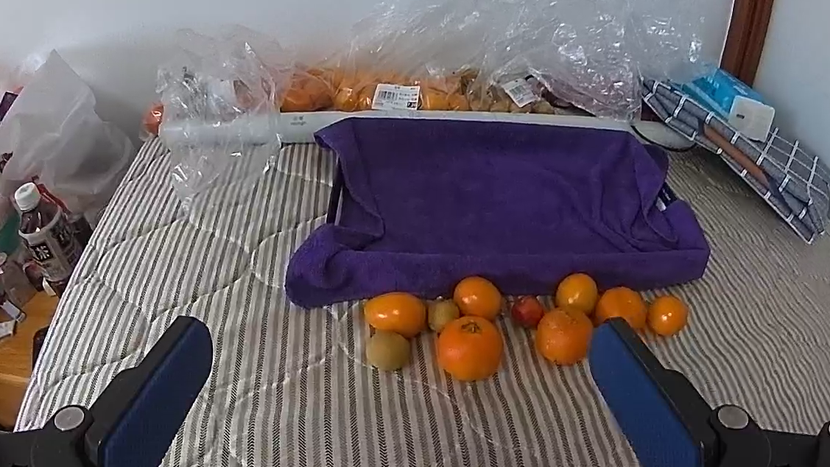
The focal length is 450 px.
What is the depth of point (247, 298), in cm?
32.8
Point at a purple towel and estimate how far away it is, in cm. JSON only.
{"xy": [506, 196], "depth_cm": 43.1}
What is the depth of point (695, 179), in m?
0.481
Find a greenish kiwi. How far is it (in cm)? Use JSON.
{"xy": [388, 350], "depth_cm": 28.1}
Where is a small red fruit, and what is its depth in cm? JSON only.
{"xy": [528, 310], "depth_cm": 30.4}
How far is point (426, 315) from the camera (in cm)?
30.5
